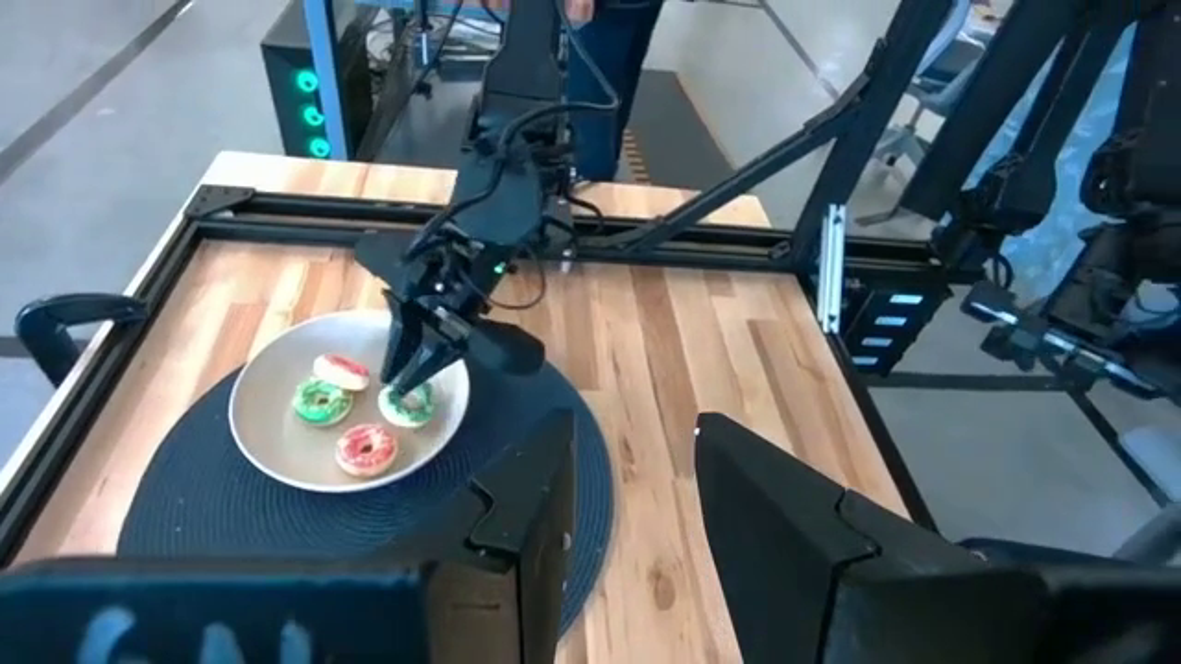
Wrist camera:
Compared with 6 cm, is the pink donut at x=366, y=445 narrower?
Yep.
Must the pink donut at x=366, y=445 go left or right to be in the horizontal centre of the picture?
right
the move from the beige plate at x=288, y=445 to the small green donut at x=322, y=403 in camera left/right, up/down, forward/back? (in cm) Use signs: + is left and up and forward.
(-2.1, +3.4, +1.7)
